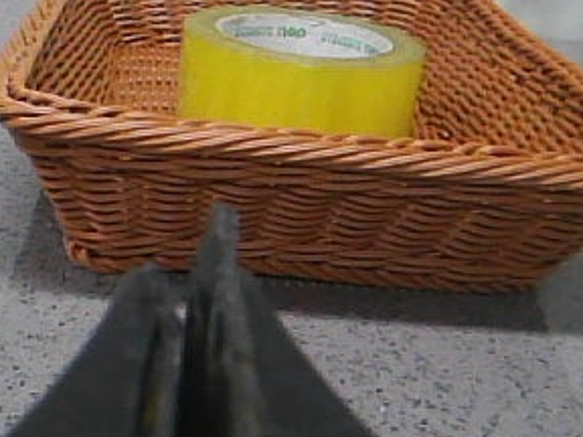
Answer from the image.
Q: What is the distance between the camera and the spot at [464, 351]? (in inches) Format: JSON
A: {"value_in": 13.4}
Q: Which of the spot at [3, 324] and the spot at [422, 122] is at the greater distance from the camera? Format: JSON
A: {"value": "spot at [422, 122]"}
Q: Tell me: the spot at [219, 179] or the spot at [225, 276], which is nearer the camera? Format: JSON
A: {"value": "spot at [225, 276]"}
Q: I need to know: is the spot at [521, 31] over 13 in from the camera? Format: JSON
A: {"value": true}
